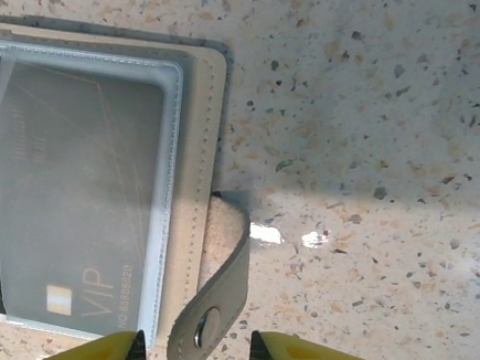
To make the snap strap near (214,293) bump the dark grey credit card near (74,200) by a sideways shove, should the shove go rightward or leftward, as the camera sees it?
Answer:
leftward
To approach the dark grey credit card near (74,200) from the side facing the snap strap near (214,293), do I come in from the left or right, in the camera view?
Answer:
right
